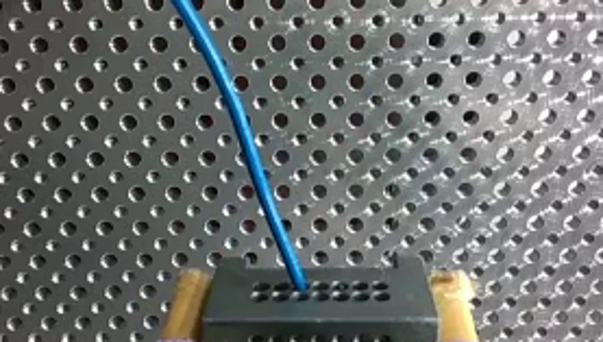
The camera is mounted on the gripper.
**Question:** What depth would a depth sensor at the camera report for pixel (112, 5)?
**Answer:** About 13.2 in from the camera.

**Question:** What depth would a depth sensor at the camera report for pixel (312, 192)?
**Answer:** About 14.1 in from the camera.

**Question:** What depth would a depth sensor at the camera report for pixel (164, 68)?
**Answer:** About 13.4 in from the camera.

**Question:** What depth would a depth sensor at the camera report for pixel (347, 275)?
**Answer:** About 4.9 in from the camera.

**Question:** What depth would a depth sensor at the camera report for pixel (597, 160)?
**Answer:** About 13.8 in from the camera.

